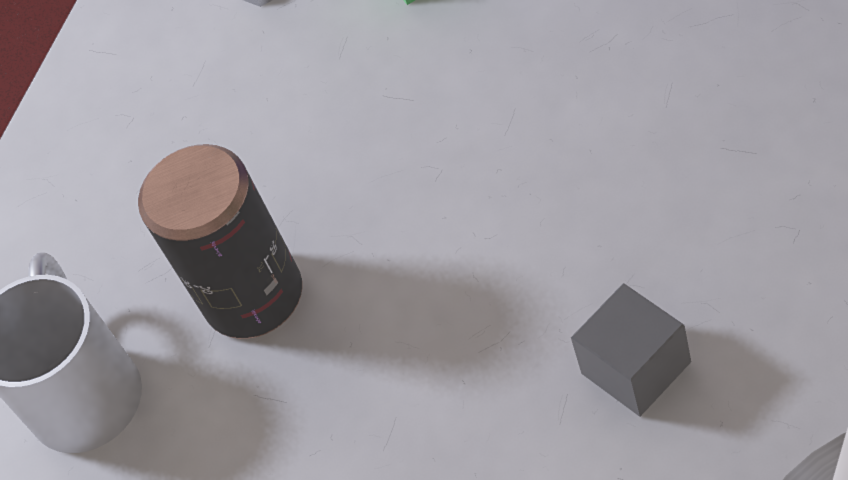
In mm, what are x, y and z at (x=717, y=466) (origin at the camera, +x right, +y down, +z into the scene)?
(162, 125, 956)

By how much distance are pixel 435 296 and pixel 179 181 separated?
17.5cm

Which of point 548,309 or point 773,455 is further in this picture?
point 548,309

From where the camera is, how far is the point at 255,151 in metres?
1.150

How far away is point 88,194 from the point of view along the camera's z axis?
3.808ft

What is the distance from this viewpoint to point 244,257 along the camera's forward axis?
1.002m

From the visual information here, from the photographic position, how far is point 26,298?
1034 mm

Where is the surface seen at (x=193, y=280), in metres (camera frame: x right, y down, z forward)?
(-0.135, 0.024, 1.013)

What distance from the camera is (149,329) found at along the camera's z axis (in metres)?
1.090

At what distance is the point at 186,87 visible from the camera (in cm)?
119.4

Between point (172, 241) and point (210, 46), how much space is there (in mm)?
270

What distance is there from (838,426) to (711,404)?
2.79 inches

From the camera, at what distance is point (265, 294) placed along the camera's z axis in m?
1.036

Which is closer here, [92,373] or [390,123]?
[92,373]

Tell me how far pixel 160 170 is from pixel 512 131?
24.0cm

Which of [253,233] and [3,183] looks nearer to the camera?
[253,233]

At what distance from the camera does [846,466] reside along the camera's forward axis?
0.682m

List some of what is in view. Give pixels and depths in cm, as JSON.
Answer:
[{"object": "mug", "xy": [82, 382], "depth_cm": 100.1}]
